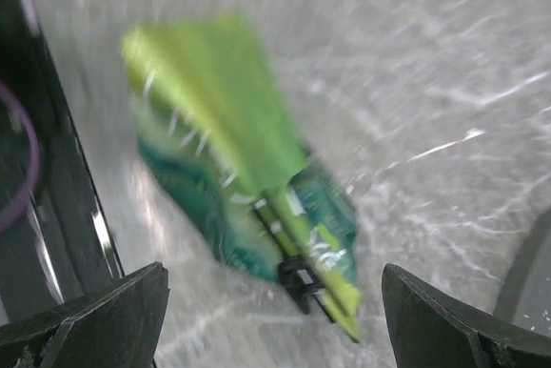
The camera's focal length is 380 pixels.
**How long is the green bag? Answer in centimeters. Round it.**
18

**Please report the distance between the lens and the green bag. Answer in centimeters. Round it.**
21

